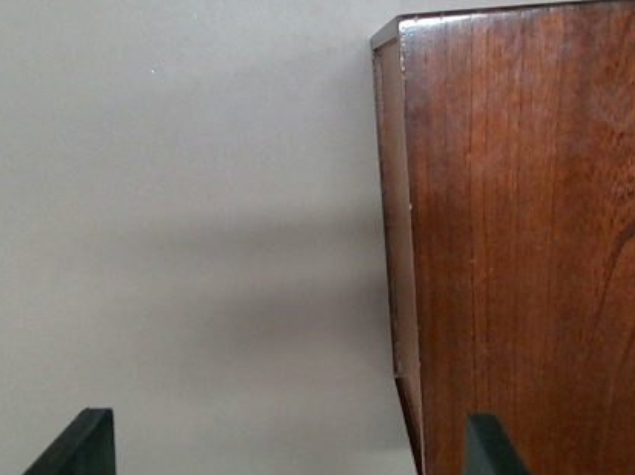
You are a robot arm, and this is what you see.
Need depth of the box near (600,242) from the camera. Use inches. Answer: Approximately 14.3 inches
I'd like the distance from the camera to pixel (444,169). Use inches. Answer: Approximately 13.8 inches
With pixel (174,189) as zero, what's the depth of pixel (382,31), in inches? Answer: Approximately -5.4 inches
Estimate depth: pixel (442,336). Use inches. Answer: Approximately 14.9 inches
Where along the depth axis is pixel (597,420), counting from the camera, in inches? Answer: Approximately 15.6 inches
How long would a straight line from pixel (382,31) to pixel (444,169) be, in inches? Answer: Approximately 5.4 inches
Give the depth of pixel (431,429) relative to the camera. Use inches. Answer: Approximately 15.6 inches
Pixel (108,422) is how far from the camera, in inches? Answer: Approximately 6.1 inches
